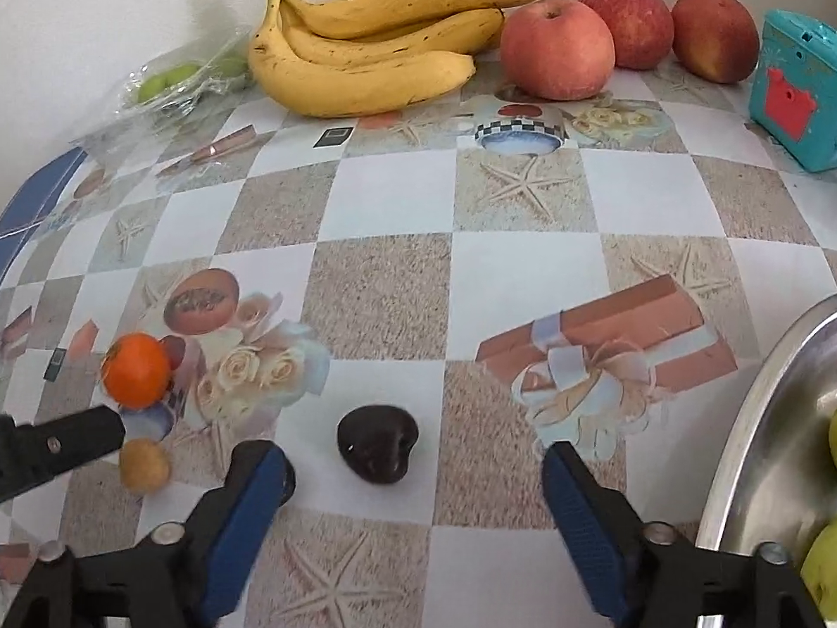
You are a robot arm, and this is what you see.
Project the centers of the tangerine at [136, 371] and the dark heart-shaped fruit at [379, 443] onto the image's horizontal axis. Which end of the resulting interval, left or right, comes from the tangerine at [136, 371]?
left

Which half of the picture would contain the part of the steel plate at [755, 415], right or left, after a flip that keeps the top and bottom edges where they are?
left

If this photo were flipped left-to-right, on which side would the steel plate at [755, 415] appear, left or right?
left

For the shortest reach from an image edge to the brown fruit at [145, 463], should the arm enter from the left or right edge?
left

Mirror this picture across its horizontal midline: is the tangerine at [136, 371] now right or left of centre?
left

